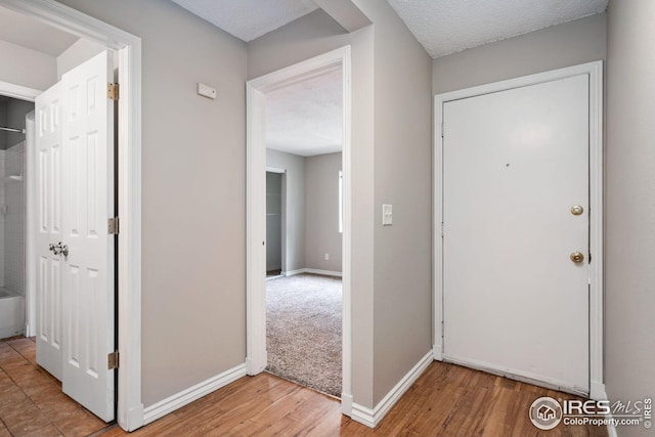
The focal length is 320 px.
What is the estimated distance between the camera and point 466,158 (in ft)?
8.38

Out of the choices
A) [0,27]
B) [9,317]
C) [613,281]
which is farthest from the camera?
[9,317]

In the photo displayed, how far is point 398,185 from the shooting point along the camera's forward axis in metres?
2.16

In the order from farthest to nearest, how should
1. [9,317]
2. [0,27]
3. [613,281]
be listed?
1. [9,317]
2. [0,27]
3. [613,281]

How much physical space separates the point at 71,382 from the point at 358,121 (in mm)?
2471

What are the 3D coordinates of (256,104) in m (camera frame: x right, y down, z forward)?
(-0.55, -0.87, 2.44)

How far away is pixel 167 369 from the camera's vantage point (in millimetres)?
1939

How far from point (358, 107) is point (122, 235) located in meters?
1.55

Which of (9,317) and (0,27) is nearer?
(0,27)

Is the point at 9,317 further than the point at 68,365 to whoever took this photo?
Yes

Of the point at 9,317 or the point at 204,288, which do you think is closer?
the point at 204,288

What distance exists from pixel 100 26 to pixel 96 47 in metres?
0.72

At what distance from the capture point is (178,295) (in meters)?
2.01

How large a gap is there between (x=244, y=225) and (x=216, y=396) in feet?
3.89

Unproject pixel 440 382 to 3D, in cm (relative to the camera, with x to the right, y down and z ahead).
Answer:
(83, 120, 232)

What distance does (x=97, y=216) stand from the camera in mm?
1843

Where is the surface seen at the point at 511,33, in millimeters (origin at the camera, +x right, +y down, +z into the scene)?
(1332, -1343, 2301)

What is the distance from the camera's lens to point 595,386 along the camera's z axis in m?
2.06

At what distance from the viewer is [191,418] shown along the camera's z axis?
188cm

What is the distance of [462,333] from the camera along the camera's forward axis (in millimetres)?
2584

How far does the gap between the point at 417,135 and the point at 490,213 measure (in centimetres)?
83

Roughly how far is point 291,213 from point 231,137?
437 centimetres

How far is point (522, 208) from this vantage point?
2332 millimetres
